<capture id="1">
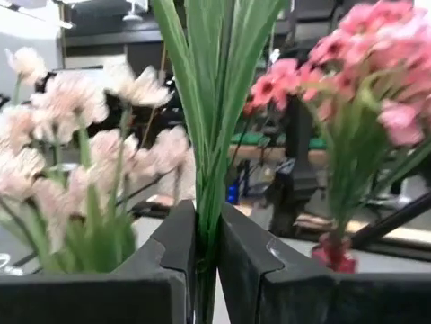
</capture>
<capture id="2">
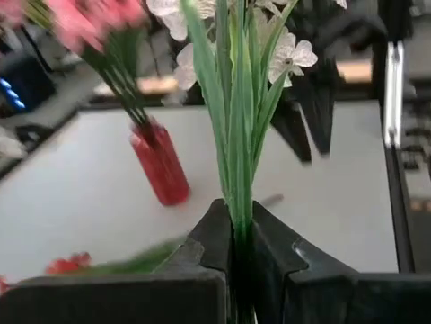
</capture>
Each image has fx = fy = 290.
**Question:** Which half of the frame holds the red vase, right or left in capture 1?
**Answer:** right

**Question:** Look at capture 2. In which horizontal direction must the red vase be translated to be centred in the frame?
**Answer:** right

